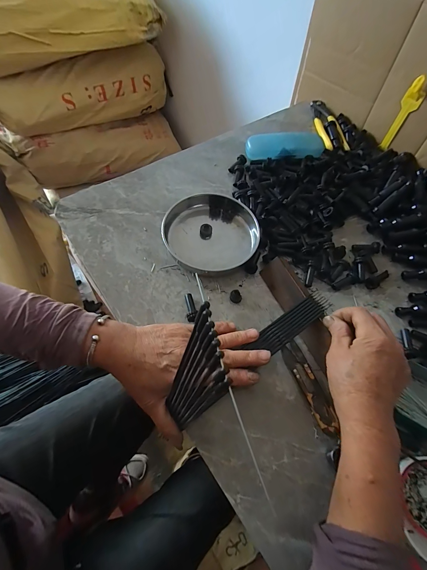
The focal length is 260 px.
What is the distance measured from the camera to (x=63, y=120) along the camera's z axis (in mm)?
908

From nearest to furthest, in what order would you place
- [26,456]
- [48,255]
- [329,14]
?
[26,456] → [329,14] → [48,255]

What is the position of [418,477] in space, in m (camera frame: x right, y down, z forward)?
(0.219, 0.205, 0.278)

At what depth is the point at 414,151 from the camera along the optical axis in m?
0.52

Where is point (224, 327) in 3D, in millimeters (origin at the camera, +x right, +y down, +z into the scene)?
(14, 53, 330)

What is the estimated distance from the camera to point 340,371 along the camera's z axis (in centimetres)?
26.2

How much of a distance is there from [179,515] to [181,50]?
154.2cm

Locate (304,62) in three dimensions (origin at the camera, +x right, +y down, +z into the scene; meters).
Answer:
(0.209, -0.515, 0.604)

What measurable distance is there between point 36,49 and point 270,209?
897 mm

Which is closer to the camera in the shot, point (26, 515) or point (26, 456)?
point (26, 515)

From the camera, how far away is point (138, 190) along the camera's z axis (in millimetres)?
448

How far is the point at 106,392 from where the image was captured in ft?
1.57

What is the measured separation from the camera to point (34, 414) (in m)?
0.46

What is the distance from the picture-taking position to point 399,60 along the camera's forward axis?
46.9 cm

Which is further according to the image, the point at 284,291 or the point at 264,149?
the point at 264,149

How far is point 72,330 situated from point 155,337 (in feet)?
0.28

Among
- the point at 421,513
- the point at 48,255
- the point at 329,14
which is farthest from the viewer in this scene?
the point at 48,255

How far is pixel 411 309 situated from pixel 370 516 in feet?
0.89

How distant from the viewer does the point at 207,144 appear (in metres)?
0.51

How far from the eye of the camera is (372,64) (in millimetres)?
508

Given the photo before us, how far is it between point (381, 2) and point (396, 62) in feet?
0.32

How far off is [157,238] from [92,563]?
0.48 m

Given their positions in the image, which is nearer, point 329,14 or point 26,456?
point 26,456
